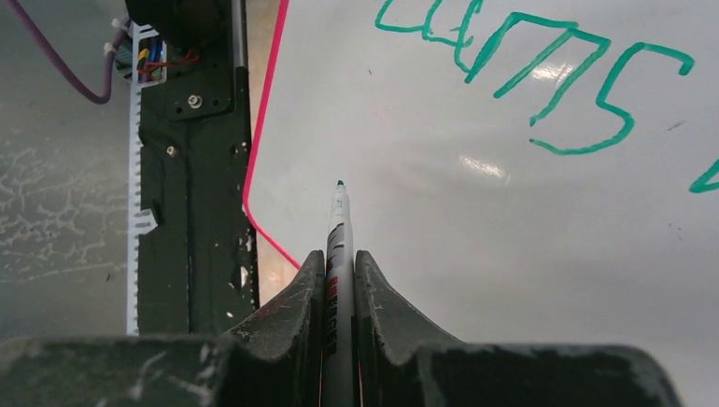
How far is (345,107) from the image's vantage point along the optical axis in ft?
0.794

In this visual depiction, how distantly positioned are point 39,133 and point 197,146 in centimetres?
19.8

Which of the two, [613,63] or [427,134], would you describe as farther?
[427,134]

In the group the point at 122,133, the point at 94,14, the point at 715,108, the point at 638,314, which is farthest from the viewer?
the point at 94,14

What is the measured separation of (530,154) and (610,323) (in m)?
0.084

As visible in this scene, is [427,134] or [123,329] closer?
[427,134]

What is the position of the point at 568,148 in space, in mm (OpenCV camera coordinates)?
(84, -22, 164)

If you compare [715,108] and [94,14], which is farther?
[94,14]

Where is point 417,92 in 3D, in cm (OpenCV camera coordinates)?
(2.9, -5.5, 20.1)

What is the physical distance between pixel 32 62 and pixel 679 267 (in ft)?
2.018

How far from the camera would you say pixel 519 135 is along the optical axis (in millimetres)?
174

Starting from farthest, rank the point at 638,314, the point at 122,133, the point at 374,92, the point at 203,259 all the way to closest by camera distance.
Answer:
the point at 122,133, the point at 203,259, the point at 374,92, the point at 638,314

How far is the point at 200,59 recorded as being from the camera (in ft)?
1.328

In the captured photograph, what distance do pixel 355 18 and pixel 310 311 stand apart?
0.581 ft

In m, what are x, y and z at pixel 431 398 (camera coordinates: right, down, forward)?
(0.006, 0.015, 0.031)

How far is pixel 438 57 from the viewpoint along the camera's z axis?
0.186 m

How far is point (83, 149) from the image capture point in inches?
16.45

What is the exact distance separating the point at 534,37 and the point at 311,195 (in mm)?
181

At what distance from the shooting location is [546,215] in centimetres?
17.9

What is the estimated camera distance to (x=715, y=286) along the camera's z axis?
150mm

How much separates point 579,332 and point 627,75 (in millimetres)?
116

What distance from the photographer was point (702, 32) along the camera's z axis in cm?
12.9

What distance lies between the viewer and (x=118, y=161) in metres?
0.406
